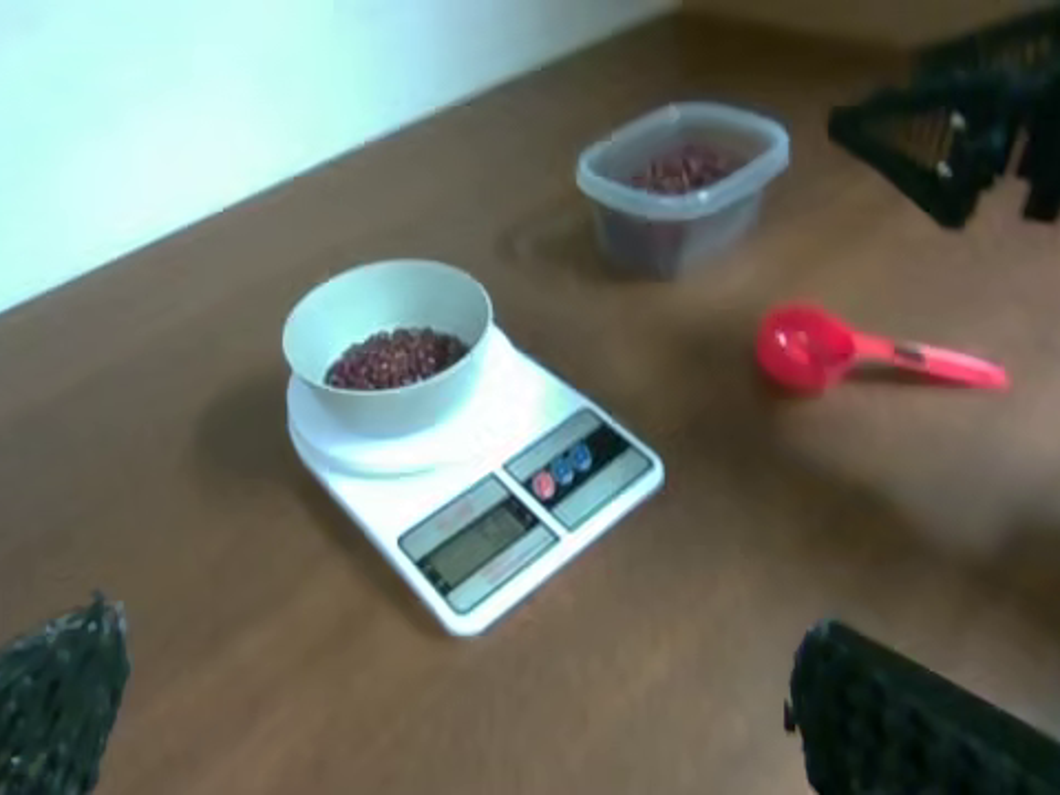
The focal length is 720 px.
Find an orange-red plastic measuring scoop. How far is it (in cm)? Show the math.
Pixel: (844, 352)
Edge pixels: (755, 343), (1005, 371)
Size in pixels = sqrt((1005 - 755)**2 + (371 - 343)**2) = 252 px
Physical size ~ 15.3 cm
Depth = focal length * physical size / size in pixels = 720 * 15.3 / 252 = 43.7 cm
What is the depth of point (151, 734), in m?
0.33
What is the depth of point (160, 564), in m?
0.40
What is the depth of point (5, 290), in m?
0.61
